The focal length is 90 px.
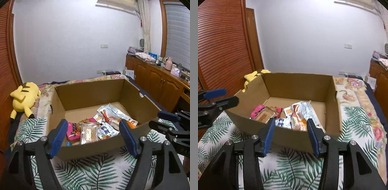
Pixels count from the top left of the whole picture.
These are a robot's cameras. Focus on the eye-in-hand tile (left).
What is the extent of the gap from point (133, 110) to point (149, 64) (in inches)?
57.94

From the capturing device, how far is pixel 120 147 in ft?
0.803

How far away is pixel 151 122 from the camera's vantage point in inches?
5.58

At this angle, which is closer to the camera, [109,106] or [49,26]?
[109,106]

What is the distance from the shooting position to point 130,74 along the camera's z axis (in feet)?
6.338

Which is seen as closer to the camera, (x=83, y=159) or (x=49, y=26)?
(x=83, y=159)

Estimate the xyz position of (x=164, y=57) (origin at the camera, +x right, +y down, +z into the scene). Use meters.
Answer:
(1.437, -0.780, 1.316)

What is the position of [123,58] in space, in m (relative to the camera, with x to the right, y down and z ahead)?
(0.730, -0.924, 2.059)

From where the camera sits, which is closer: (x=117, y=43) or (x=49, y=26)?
(x=49, y=26)

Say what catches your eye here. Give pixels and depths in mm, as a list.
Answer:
- box (94, 147): 172 mm

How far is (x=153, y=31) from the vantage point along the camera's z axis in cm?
127.5

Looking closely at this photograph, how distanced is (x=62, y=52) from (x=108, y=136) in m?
1.805

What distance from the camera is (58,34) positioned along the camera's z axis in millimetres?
1352

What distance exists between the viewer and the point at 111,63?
2055 millimetres

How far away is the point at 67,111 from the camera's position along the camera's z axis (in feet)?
1.261

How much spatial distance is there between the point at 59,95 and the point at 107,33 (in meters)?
1.891

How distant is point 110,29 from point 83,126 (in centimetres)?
203.9

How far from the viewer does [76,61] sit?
1800mm
